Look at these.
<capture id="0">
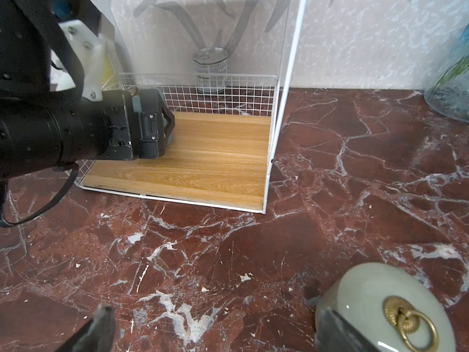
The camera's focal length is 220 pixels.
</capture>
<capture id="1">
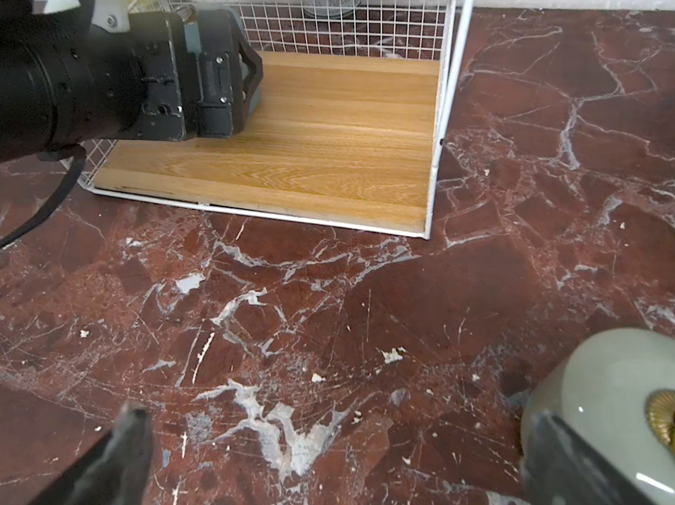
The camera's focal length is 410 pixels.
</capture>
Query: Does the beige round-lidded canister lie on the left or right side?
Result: Right.
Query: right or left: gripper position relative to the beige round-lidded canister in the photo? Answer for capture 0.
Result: Left.
